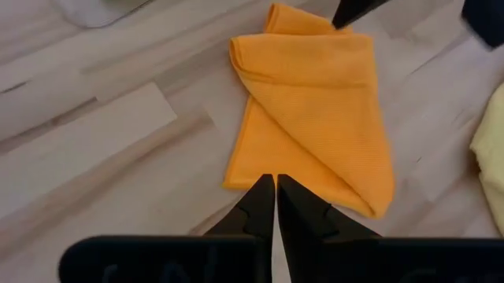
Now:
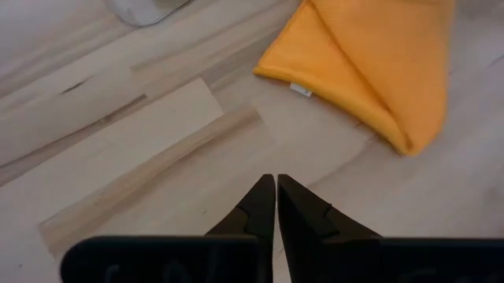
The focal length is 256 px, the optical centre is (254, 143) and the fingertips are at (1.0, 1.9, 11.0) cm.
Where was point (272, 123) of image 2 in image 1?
[223, 126]
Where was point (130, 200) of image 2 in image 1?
[82, 203]
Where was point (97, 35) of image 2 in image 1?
[40, 34]
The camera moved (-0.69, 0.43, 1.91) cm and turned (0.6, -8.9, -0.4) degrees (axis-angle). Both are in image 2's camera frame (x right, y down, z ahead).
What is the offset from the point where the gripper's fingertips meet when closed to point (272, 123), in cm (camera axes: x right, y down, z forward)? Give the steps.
In image 1: (223, 126)
Lens distortion: small
With the camera's turn undone = (223, 126) rotated by (-0.6, 8.9, 0.4) degrees = (263, 129)
Parallax in x = 263 - 272 = -9 px, too small to triangulate
Depth ≈ 23.0 cm
Right of the camera = (x - centre x) * depth / focal length = (272 - 254) * 23.0 / 256 = 1.6 cm
Down from the camera = (y - centre y) * depth / focal length = (123 - 143) * 23.0 / 256 = -1.8 cm
From the fingertips = (right, down, depth) - fingertips = (1.6, -1.8, 23.0) - (1.0, 1.9, 11.0) = (0.6, -3.7, 12.0) cm
Between the fingers? no
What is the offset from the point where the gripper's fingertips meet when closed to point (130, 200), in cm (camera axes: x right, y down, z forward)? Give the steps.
In image 1: (82, 203)
Lens distortion: small
With the camera's turn undone = (82, 203) rotated by (-0.6, 8.9, 0.4) degrees = (134, 200)
Parallax in x = 134 - 130 = 4 px, too small to triangulate
Depth ≈ 21.0 cm
Right of the camera = (x - centre x) * depth / focal length = (130 - 254) * 21.0 / 256 = -10.2 cm
Down from the camera = (y - centre y) * depth / focal length = (200 - 143) * 21.0 / 256 = 4.7 cm
From the fingertips = (right, down, depth) - fingertips = (-10.2, 4.7, 21.0) - (1.0, 1.9, 11.0) = (-11.2, 2.8, 10.0) cm
Between the fingers? no
